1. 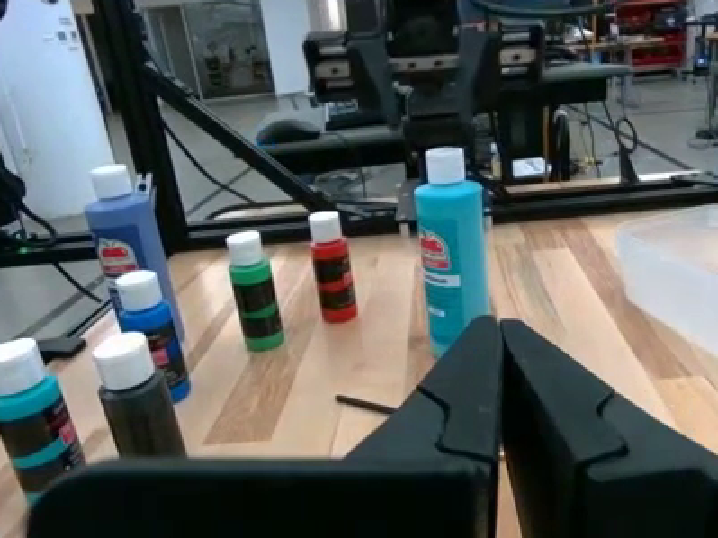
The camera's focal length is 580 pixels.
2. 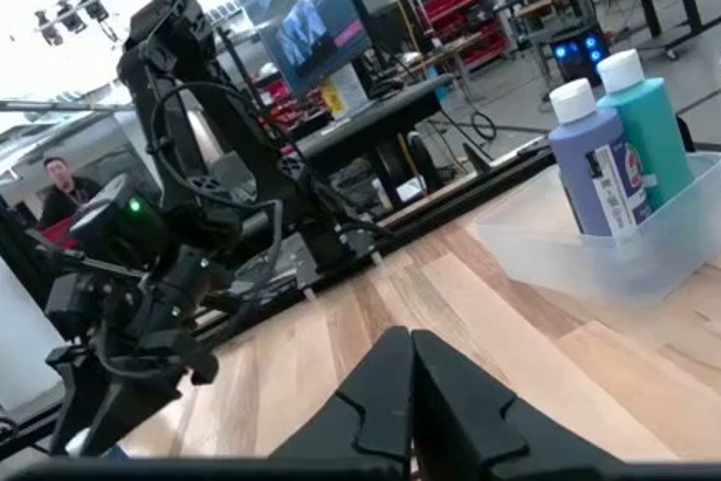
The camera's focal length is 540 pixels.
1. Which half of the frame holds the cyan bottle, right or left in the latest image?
right
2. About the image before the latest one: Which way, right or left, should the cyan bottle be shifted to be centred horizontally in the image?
right
